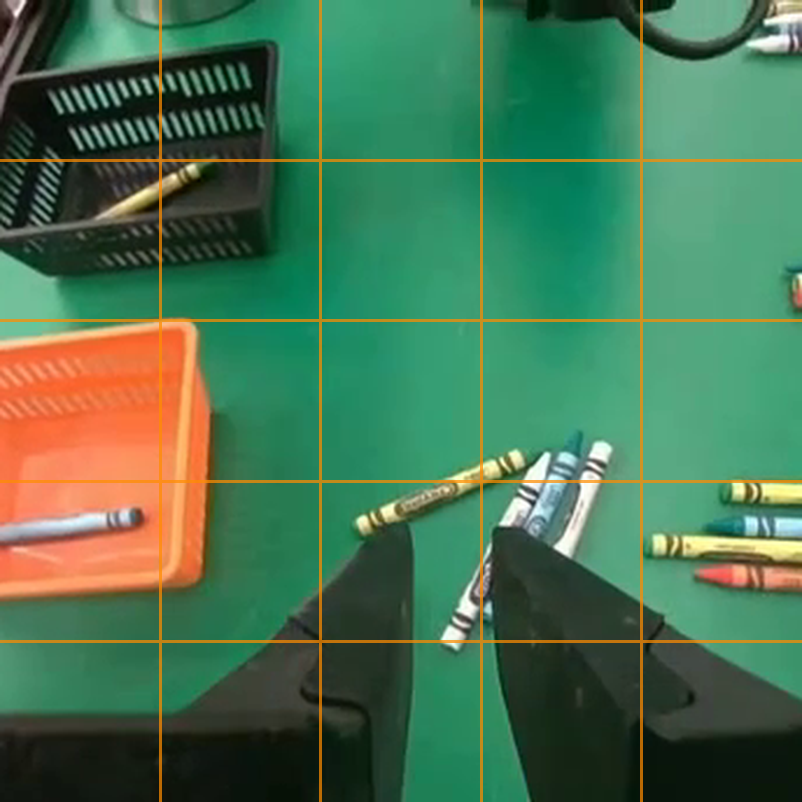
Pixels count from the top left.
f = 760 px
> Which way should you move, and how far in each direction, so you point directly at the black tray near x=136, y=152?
Left by 15.8 cm; up by 5.6 cm.
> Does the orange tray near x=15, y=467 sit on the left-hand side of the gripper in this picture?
Yes.
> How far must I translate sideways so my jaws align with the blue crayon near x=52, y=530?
Left by 16.3 cm.
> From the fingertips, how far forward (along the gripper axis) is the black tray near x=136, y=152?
37.6 cm.
